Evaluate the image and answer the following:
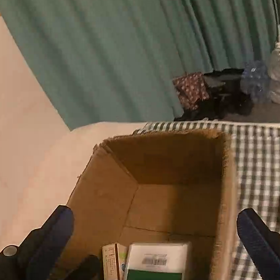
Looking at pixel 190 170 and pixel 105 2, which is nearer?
pixel 190 170

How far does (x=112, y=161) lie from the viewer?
375mm

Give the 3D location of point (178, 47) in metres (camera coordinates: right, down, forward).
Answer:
(0.317, -0.791, 1.605)

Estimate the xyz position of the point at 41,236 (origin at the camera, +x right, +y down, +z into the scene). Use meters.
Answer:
(-0.045, 0.042, 0.077)

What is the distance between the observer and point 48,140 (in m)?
0.689

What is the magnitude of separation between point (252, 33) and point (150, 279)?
197.7 centimetres

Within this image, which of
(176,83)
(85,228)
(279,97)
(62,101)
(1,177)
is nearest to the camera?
(85,228)

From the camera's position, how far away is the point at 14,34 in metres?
0.588

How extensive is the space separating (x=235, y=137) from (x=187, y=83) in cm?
127.5

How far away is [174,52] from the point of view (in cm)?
156.3

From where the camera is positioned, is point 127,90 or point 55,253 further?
point 127,90

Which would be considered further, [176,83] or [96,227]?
[176,83]

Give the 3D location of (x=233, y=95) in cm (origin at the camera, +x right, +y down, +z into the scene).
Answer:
(71.0, -34.7, 143.1)

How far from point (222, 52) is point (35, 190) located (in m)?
1.937

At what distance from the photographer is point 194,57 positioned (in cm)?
180.1

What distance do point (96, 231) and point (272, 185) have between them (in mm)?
320

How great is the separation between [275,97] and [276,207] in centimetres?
129.1

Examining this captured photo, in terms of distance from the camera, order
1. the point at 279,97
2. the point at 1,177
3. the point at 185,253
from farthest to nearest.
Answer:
the point at 279,97 > the point at 1,177 > the point at 185,253

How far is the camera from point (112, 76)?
3.179ft

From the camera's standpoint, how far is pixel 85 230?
0.300 metres

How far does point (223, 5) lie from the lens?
1438mm

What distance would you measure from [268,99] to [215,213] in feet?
4.421

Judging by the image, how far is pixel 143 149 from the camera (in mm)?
342
